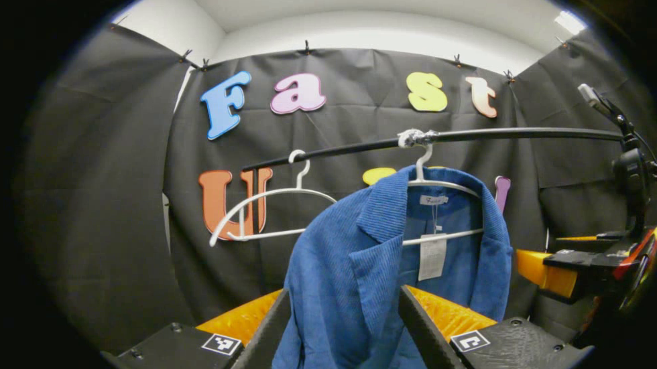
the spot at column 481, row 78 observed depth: 757 mm.
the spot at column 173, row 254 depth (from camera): 702 mm.
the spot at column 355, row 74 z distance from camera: 839 mm.
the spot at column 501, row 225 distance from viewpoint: 251 mm.
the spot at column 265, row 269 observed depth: 695 mm.
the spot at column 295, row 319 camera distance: 247 mm.
